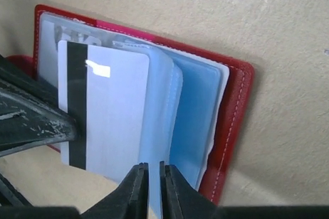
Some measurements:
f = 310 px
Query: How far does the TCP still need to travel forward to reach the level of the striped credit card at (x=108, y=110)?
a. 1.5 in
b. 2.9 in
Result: a
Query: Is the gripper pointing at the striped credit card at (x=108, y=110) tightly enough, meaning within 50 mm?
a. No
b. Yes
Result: b
